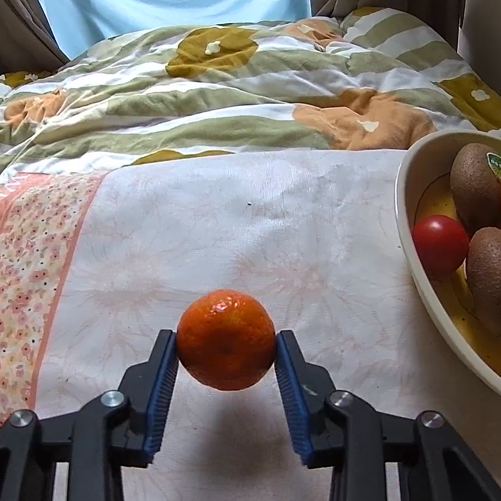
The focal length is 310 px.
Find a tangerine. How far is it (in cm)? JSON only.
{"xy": [224, 334], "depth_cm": 10.4}
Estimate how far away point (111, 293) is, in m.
0.183
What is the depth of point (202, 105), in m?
0.593
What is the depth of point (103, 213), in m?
0.221
